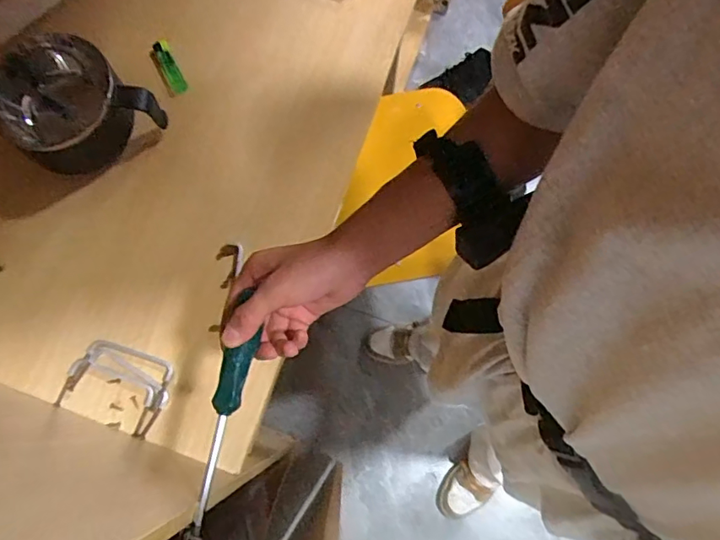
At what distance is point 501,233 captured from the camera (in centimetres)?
41.7

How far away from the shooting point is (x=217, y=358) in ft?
1.93

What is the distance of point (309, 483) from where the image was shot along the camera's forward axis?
1.21m

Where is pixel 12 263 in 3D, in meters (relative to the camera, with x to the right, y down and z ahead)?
(-0.417, -0.008, 0.611)

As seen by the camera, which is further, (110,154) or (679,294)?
(110,154)

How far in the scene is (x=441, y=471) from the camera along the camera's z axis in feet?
4.08

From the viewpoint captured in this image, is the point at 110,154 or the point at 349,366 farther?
the point at 349,366

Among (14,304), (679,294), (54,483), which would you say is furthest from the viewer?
(14,304)

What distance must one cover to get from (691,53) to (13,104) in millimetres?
637

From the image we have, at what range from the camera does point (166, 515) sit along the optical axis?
0.34m

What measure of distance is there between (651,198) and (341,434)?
3.597 ft

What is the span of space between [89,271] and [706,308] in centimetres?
60.7

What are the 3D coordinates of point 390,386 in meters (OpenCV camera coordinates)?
(0.072, 0.282, 1.285)

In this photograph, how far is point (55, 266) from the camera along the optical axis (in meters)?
0.61

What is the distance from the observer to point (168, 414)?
0.57 meters

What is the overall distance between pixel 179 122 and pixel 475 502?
0.97 metres

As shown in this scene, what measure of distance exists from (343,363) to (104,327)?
0.73 meters

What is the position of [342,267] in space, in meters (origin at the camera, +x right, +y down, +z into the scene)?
(-0.014, -0.002, 0.413)

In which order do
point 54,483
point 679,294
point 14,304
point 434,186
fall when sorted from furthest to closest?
point 14,304, point 434,186, point 54,483, point 679,294

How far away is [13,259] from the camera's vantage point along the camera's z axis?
2.005ft

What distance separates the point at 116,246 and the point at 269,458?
745 mm

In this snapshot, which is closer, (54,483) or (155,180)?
(54,483)

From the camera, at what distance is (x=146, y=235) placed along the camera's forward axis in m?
0.63
